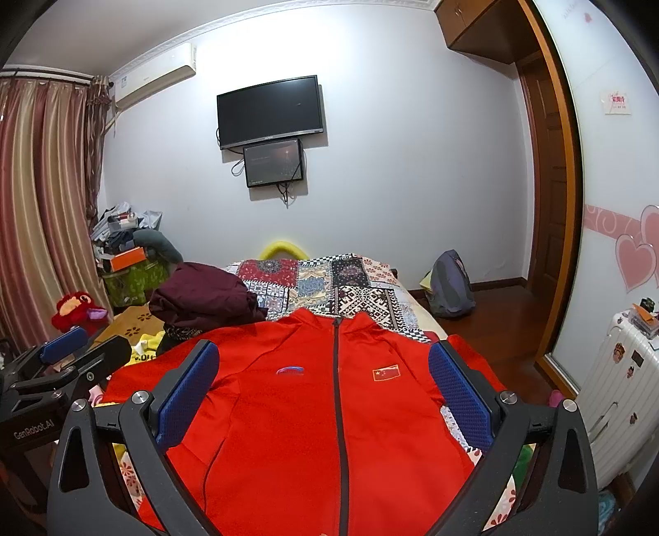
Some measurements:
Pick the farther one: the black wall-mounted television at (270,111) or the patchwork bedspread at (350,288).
The black wall-mounted television.

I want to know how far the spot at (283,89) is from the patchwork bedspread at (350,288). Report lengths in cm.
The distance is about 133.7 cm.

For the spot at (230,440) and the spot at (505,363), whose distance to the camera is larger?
The spot at (505,363) is more distant.

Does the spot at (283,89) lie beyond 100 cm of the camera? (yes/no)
Yes

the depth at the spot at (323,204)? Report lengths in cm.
Its depth is about 159.1 cm.

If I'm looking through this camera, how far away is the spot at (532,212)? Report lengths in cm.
It's about 148.8 cm away.

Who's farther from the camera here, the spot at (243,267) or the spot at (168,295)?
The spot at (243,267) is more distant.

